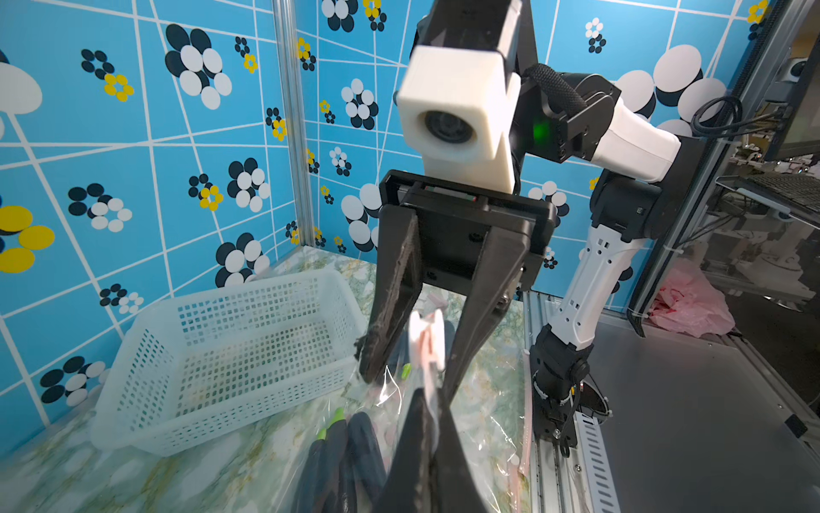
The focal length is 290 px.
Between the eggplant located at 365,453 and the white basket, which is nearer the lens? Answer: eggplant
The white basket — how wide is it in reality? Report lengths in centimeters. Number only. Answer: 25.6
